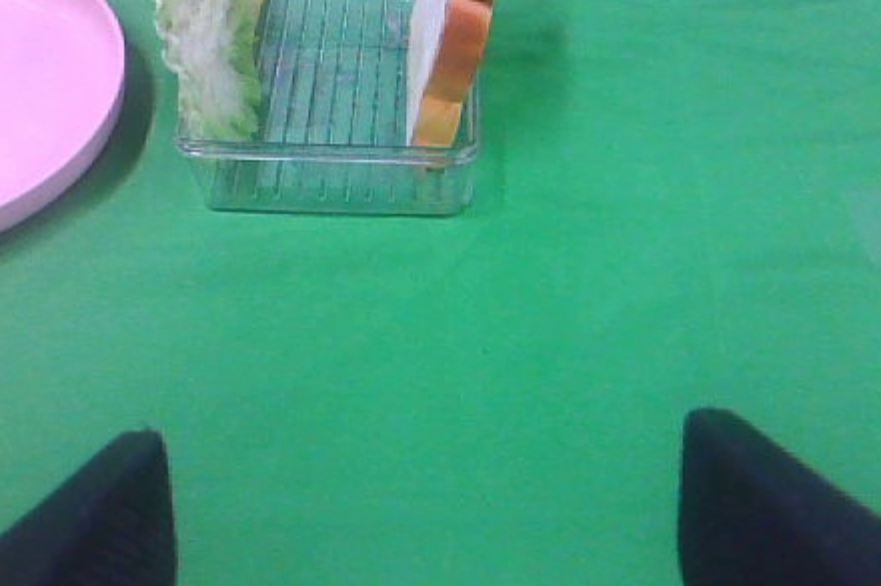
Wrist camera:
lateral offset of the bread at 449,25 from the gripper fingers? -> right: 22 mm
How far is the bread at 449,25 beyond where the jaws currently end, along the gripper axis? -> 319 mm
